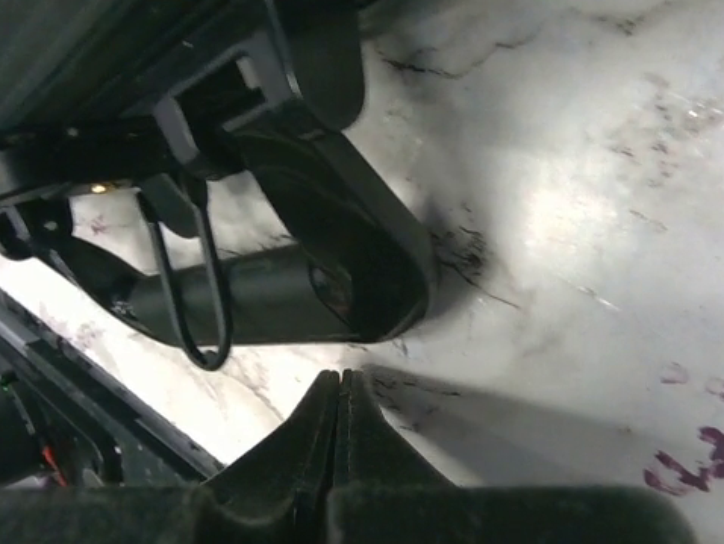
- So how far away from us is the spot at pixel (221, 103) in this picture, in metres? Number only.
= 0.093
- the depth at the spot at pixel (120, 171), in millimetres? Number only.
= 130
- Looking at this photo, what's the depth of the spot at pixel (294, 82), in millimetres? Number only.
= 77
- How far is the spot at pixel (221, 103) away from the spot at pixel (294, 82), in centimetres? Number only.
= 2.0
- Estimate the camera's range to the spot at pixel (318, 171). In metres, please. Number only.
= 0.094
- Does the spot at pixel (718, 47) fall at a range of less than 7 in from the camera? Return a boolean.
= true
